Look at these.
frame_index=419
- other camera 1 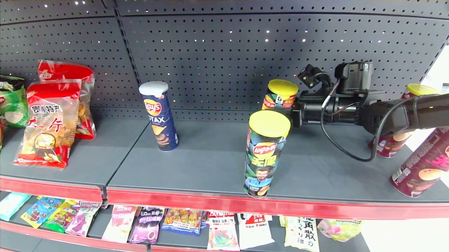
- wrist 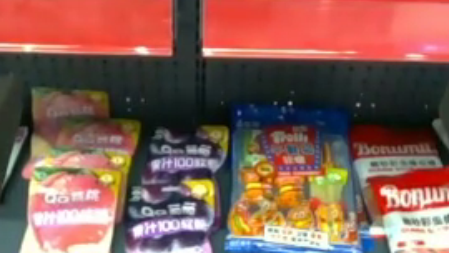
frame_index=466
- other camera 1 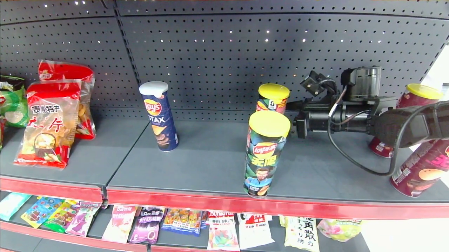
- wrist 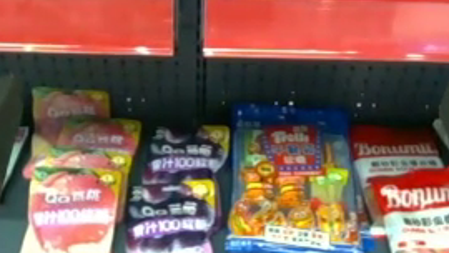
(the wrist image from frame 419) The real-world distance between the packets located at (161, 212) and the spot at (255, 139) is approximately 15.3 cm.
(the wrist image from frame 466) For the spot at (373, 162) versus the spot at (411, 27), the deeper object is the spot at (373, 162).
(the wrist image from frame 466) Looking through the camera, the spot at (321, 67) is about 71.7 cm away.
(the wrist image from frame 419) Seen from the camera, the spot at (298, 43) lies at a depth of 32.5 cm.
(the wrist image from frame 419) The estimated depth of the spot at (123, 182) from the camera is 66.9 cm.
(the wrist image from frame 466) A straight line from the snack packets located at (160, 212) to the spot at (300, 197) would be 16.8 cm long.
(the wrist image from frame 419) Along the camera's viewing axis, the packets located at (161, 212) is 65.6 cm out.
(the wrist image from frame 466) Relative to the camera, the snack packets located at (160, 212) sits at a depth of 65.6 cm.
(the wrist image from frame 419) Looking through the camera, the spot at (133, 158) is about 70.9 cm away.
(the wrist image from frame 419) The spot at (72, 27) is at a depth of 32.0 cm.
